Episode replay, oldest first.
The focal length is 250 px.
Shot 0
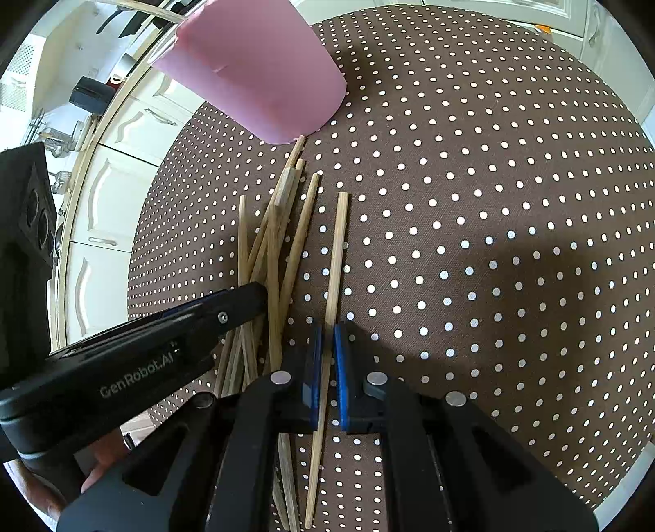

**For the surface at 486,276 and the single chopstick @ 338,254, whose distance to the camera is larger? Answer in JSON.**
{"value": "single chopstick @ 338,254"}

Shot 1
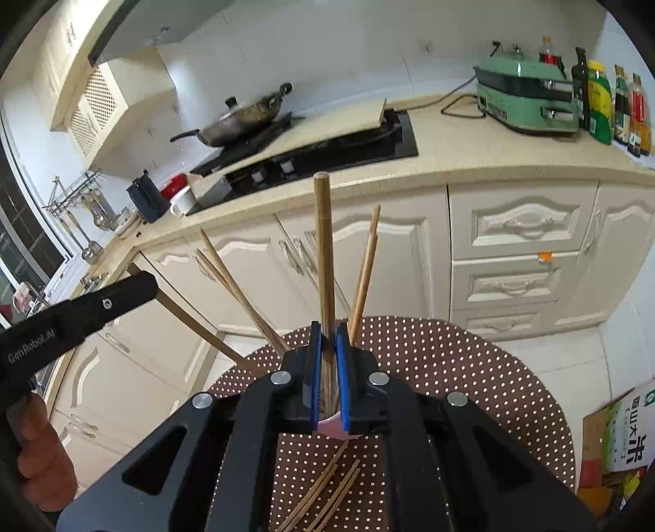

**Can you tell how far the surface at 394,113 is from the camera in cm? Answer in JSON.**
{"value_cm": 62.2}

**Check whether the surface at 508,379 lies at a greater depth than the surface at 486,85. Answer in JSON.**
{"value": false}

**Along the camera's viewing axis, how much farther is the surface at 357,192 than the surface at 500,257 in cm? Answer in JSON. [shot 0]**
{"value_cm": 3.6}

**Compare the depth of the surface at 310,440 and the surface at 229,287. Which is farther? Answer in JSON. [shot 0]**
{"value": "surface at 229,287"}

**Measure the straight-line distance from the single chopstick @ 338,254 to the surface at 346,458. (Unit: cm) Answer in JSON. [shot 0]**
{"value_cm": 11.6}

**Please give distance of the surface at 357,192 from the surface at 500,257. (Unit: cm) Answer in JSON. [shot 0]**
{"value_cm": 8.0}

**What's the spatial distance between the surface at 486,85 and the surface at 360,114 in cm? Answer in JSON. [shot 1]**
{"value_cm": 39.8}

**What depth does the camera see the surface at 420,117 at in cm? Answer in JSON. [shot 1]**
{"value_cm": 67.6}

